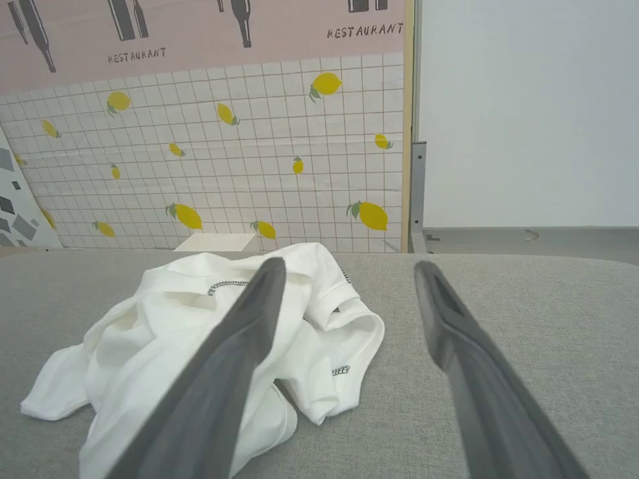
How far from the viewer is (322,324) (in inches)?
11.94

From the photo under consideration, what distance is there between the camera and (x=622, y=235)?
3.276 ft

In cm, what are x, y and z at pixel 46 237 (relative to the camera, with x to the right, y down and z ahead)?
(-102.6, -0.6, 126.9)

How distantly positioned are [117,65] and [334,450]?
1.06 m

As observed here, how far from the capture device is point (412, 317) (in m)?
0.32

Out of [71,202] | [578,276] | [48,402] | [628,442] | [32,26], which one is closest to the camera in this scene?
[628,442]

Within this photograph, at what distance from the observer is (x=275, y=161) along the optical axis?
93.1 centimetres

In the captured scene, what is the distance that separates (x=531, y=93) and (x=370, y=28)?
49.1 centimetres

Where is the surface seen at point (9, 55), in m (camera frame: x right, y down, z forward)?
(-0.883, -0.525, 0.934)

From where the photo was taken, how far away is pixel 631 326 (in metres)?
0.28

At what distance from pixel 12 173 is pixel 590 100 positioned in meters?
1.82

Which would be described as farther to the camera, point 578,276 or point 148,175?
point 148,175

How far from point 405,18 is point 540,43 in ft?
1.29

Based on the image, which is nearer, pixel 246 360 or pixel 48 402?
pixel 246 360

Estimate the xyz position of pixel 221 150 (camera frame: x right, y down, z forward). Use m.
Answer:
(-0.276, -0.254, 0.948)

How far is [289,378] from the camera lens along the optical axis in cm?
24.3

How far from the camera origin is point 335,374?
264 mm

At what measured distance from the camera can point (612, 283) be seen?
347 millimetres

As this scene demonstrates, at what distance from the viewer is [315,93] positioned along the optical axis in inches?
32.37

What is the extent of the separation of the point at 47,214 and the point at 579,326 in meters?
1.54

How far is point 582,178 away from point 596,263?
2.389ft

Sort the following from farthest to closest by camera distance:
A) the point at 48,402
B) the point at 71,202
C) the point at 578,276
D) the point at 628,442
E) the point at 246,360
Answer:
1. the point at 71,202
2. the point at 578,276
3. the point at 48,402
4. the point at 628,442
5. the point at 246,360

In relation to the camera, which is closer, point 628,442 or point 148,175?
point 628,442
